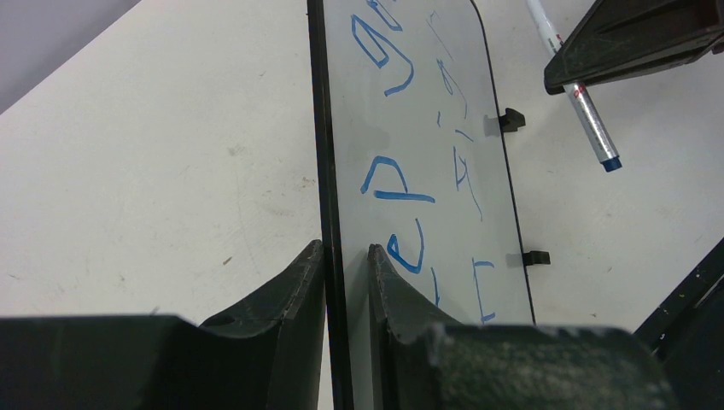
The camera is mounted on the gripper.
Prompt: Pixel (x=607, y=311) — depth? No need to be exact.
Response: roughly 37 cm

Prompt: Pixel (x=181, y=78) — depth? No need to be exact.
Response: roughly 46 cm

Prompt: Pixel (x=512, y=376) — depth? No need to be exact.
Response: roughly 3 cm

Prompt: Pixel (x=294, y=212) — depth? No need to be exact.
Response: roughly 42 cm

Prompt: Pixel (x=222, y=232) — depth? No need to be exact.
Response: roughly 42 cm

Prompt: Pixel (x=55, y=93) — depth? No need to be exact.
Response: roughly 47 cm

